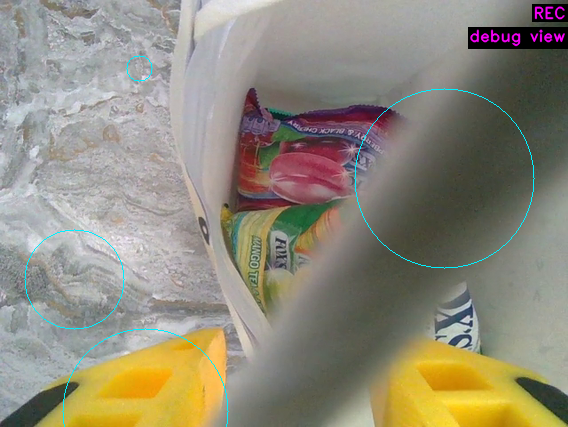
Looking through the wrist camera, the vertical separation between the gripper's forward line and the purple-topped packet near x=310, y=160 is 1.0 cm up.
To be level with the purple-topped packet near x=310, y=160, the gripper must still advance 13.7 cm.
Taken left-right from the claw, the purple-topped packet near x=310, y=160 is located 1.1 cm right.
